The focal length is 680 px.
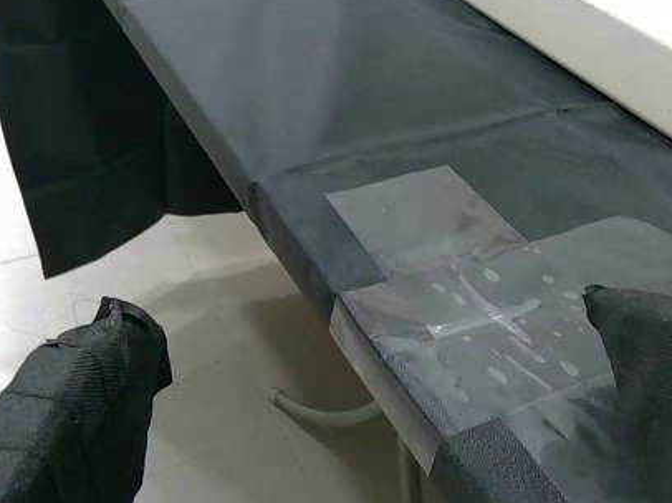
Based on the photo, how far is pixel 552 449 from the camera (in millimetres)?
170

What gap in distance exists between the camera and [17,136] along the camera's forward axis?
79.1 cm

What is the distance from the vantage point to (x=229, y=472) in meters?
0.925

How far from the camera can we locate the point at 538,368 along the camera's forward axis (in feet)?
0.632

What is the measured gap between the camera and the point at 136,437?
0.092 m

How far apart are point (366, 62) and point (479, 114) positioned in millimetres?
72

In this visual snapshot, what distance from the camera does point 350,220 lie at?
0.244 m

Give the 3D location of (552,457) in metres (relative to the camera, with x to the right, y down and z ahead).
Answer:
(0.054, 0.052, 0.169)

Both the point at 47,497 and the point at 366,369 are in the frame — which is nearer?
the point at 47,497

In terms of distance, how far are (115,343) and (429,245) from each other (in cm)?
16.0

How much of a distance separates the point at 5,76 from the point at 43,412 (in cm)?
78.4

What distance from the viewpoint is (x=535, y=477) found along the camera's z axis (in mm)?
164

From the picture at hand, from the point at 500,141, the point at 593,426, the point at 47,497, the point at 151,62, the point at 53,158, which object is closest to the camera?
the point at 47,497

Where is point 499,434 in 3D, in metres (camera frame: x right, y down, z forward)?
(0.042, 0.047, 0.174)

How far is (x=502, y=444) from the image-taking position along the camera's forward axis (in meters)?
0.171

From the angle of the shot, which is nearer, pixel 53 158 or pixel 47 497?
pixel 47 497

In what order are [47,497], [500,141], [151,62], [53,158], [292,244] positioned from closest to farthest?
[47,497]
[292,244]
[500,141]
[151,62]
[53,158]

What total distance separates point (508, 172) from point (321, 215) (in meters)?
0.084

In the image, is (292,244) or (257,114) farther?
(257,114)

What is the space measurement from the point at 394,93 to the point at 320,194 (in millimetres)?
93

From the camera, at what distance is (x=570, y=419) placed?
0.585ft

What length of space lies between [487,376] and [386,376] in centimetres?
2.8

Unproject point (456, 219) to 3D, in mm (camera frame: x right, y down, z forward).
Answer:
(45, -12, 249)
